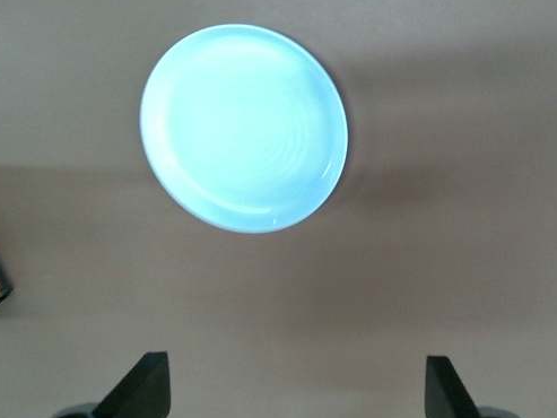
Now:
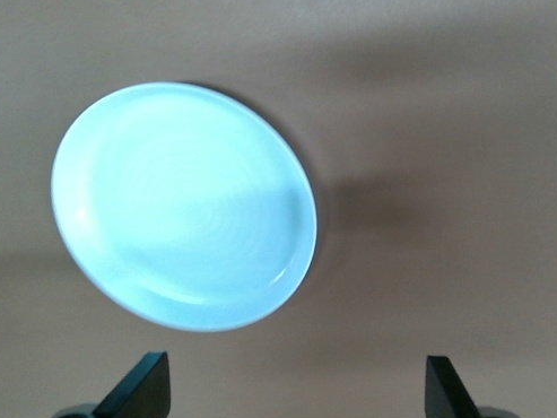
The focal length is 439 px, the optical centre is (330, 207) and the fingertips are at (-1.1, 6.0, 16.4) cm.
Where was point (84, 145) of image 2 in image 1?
[172, 71]
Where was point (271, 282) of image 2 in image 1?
[304, 193]
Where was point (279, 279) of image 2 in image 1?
[311, 192]
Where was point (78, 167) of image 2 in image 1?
[164, 90]
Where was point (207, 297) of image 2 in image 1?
[252, 207]
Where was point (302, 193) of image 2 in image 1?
[338, 123]
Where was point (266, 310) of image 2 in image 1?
[296, 218]
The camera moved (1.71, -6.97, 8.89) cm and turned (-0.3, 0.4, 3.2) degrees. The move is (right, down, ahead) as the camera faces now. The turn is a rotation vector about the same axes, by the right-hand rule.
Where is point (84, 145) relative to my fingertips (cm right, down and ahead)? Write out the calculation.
In image 1: (172, 71)
Lens distortion: small
Without the rotation = (172, 71) rotated by (0.3, -0.4, -3.2) degrees = (161, 77)
Parallax in x = 161 - 84 = 77 px
Pixels from centre = 161 - 330 = -169 px
Depth = (focal length * move right - pixels from centre * move ahead) / parallax = (439 * 1.71 - (-169) * 8.89) / 77 = (750.69 - (-1502.41)) / 77 = 2253.1 / 77 = 29.3 cm
Right of the camera ≈ -16.7 cm
Down from the camera ≈ -4.2 cm
Offset = (right, down, depth) - fingertips = (-16.7, -4.2, 29.3) - (-1.1, 6.0, 16.4) = (-15.6, -10.2, 12.9) cm
Would closing now pinch that exact spot? no
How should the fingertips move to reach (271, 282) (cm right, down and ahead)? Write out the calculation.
In image 1: (304, 193)
Lens distortion: small
Without the rotation = (304, 193) rotated by (0.3, -0.4, -3.2) degrees = (300, 192)
Parallax in y = 192 - 282 = -90 px
Pixels from centre = 192 - 207 = -15 px
Depth = (focal length * move down - pixels from centre * move ahead) / parallax = (439 * (-6.97) - (-15) * 8.89) / (-90) = (-3059.83 - (-133.35)) / (-90) = -2926.48 / (-90) = 32.5 cm
Right of the camera = (x - centre x) * depth / focal length = (271 - 330) * 32.5 / 439 = -4.4 cm
Down from the camera = (y - centre y) * depth / focal length = (282 - 207) * 32.5 / 439 = 5.6 cm
Offset = (right, down, depth) - fingertips = (-4.4, 5.6, 32.5) - (-1.1, 6.0, 16.4) = (-3.3, -0.4, 16.1) cm
Would closing now pinch that exact spot? no
